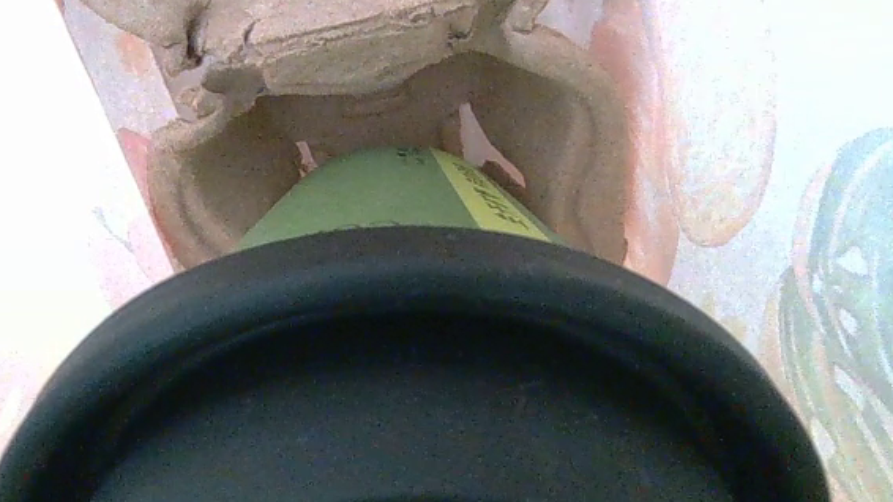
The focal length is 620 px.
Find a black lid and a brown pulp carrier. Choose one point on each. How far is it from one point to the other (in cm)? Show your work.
Black lid: at (403, 433), depth ≈ 5.4 cm
Brown pulp carrier: at (340, 7), depth ≈ 12.2 cm
Difference across the image ≈ 7.0 cm
Depth difference = 12.2 − 5.4 = 6.8 cm
Distance = √(difference across the image² + depth difference²) = √(7.0² + 6.8²) = 9.8 cm
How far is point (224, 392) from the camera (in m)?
0.061
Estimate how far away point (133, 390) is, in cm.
6.4
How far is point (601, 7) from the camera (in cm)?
16.5
